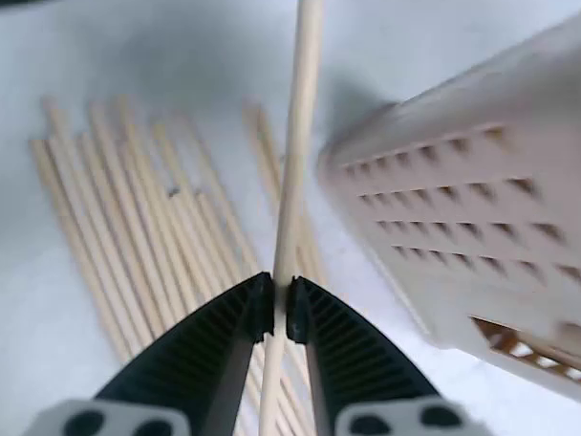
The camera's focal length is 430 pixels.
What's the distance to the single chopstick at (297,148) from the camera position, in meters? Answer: I'd say 0.121 meters.
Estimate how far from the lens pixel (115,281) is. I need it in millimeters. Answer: About 209 millimeters.
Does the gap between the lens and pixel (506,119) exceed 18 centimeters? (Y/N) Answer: N
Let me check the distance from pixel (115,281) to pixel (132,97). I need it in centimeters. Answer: Estimated: 8.8 centimeters.
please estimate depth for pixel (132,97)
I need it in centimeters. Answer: 20.4 centimeters.
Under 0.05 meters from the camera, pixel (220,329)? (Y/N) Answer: N
